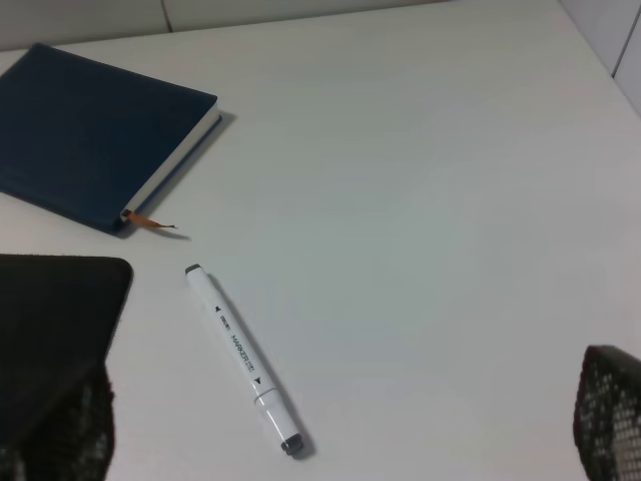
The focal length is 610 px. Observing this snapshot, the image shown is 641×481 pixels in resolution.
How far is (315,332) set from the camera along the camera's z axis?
0.41 meters

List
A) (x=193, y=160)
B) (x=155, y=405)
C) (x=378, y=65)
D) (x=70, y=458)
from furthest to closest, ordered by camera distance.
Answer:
1. (x=378, y=65)
2. (x=193, y=160)
3. (x=155, y=405)
4. (x=70, y=458)

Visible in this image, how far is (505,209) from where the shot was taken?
0.48 m

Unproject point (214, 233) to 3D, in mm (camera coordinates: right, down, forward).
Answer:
(-84, -5, 475)

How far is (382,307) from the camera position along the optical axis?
42.5cm

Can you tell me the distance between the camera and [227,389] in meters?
0.39

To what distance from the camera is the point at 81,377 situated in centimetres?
10.0

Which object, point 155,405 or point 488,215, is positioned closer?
point 155,405

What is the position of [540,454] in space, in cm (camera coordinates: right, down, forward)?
(12.7, 12.4, 35.9)

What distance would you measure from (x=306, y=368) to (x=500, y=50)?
389mm

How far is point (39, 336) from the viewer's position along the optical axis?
0.42 m

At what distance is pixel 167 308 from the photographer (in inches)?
17.04

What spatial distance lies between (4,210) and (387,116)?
332mm

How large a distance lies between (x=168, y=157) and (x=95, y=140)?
69 mm

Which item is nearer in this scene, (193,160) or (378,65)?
(193,160)

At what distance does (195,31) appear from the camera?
0.65 meters

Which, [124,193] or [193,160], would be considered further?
[193,160]

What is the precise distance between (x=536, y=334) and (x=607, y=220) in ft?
0.40

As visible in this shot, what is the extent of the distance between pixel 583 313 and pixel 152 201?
0.34 m

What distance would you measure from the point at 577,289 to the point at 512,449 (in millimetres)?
130

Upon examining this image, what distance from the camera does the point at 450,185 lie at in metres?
0.50

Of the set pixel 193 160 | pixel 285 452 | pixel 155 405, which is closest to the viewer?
pixel 285 452

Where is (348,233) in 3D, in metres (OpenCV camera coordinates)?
(0.020, -0.005, 0.468)
